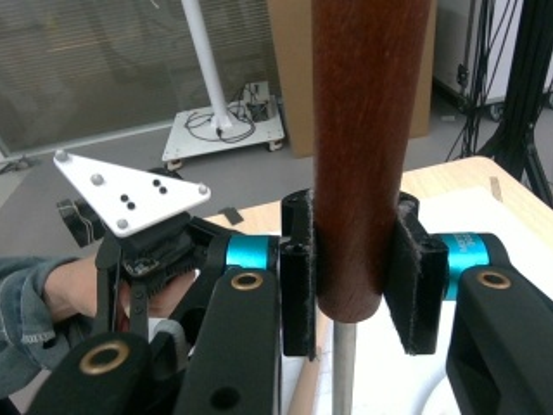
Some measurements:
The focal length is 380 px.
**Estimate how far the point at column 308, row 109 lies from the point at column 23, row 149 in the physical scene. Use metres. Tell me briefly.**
The distance is about 2.00 meters.

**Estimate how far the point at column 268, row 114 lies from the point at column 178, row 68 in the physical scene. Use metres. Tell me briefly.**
The distance is about 0.69 meters.

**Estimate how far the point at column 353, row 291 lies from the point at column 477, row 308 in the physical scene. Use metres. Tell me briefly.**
The distance is about 0.04 meters.

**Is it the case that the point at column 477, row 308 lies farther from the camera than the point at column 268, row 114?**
Nope

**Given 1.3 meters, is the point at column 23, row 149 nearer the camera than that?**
Nope

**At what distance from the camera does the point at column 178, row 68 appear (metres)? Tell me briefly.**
Approximately 2.42 meters.

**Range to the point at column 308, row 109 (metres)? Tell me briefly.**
Approximately 1.84 meters.

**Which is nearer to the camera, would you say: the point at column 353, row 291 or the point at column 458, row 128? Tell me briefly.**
It looks like the point at column 353, row 291 is nearer.

